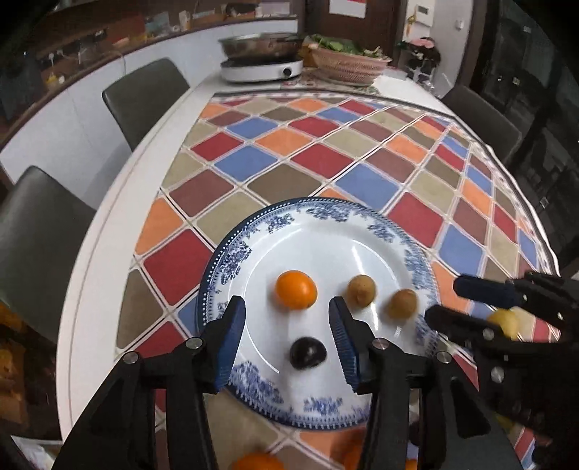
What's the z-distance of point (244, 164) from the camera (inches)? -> 11.4 in
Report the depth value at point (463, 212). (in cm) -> 24.9 cm
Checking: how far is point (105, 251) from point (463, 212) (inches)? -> 19.6 in
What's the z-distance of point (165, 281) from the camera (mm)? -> 199 mm
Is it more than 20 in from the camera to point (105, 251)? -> no
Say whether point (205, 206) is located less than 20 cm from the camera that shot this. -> no
